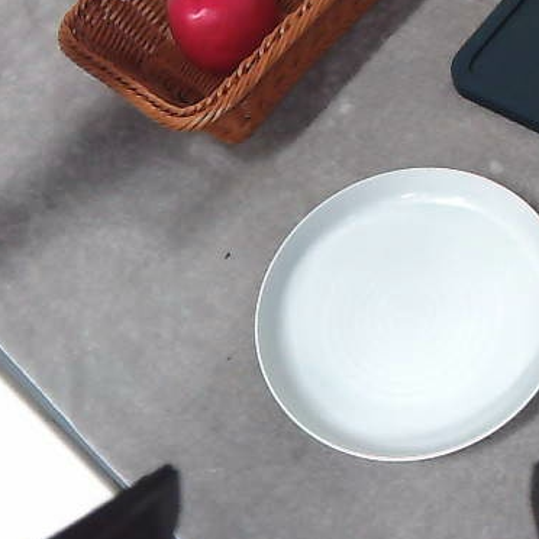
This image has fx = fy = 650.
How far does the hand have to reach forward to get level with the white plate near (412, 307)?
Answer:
10.5 in
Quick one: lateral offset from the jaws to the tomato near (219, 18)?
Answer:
Left: 3.7 in
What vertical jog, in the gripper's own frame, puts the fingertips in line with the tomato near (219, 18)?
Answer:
Up: 4.2 in
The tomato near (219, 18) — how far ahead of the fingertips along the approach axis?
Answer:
15.9 in
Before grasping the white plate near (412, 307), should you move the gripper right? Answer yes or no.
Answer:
Yes
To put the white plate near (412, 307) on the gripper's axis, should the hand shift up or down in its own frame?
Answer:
Down
